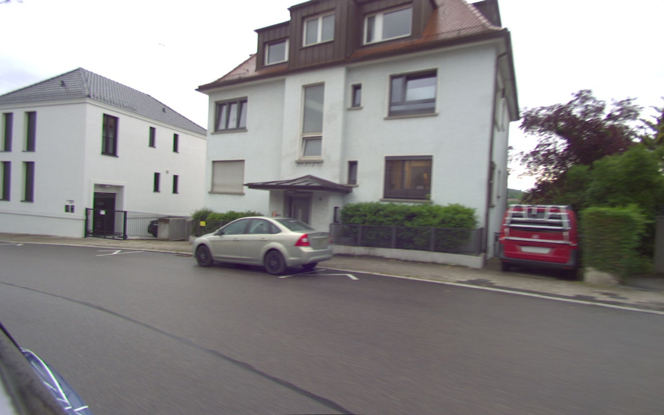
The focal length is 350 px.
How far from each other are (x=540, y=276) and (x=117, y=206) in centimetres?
2245

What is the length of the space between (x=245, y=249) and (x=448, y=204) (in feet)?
22.7

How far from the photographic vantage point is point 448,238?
425 inches

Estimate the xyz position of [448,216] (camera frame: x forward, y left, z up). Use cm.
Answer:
(1080, -381, -31)

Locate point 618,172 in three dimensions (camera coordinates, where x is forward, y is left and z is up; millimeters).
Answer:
(13198, -11145, 1249)

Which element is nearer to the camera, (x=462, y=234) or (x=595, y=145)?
(x=462, y=234)

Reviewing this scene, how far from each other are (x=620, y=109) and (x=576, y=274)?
1104 cm

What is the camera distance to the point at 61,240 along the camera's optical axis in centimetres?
1831

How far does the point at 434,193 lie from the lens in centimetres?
1199

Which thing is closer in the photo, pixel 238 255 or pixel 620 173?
pixel 238 255

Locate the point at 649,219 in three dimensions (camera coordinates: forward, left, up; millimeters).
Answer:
(7725, -7233, -280)

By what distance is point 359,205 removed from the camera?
41.7 ft

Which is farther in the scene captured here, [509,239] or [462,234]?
[462,234]

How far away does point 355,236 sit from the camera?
13392 mm

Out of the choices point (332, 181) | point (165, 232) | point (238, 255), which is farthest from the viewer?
point (165, 232)

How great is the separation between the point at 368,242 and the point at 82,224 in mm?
16344

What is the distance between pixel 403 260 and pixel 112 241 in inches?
607

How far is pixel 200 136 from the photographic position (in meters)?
27.7

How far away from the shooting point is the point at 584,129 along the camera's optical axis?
15.5m

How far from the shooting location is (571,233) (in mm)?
8561

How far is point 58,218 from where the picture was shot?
1944cm

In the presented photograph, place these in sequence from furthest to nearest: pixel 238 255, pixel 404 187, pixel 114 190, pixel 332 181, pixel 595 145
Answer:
pixel 114 190
pixel 595 145
pixel 332 181
pixel 404 187
pixel 238 255

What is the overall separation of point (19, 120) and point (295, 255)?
22.3 meters
